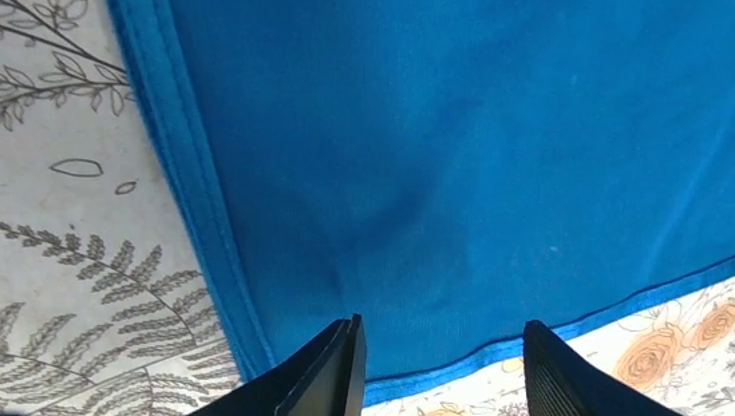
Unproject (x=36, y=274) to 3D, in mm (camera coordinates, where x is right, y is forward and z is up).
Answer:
(-69, 131, -15)

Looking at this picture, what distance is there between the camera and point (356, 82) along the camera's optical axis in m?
0.135

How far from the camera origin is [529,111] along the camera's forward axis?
15.4 cm

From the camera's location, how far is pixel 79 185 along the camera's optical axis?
0.125 metres

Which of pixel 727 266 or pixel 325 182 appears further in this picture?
pixel 727 266

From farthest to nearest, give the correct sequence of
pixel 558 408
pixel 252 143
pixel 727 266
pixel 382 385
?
pixel 727 266
pixel 382 385
pixel 252 143
pixel 558 408

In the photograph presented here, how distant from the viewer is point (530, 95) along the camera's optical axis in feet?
0.497

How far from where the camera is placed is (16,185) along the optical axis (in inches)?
4.79

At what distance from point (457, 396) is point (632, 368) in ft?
0.296

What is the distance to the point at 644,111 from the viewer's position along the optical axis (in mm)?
166

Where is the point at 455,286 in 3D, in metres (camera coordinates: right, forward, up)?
(0.027, 0.174, -0.024)

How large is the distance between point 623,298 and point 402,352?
0.298ft

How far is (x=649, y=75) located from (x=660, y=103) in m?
0.011

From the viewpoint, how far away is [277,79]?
12.9 centimetres

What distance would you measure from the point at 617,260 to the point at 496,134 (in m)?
0.078

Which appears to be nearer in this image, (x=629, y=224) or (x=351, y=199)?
(x=351, y=199)

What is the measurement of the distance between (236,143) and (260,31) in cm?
2.4

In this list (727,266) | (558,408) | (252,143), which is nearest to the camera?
(558,408)

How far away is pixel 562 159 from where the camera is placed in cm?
16.5

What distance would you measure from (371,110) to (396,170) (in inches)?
0.70

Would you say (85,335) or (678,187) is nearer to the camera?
(85,335)

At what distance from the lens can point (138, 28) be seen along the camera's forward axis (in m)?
0.115

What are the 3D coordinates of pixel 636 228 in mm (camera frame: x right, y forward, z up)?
(93, 189, -7)
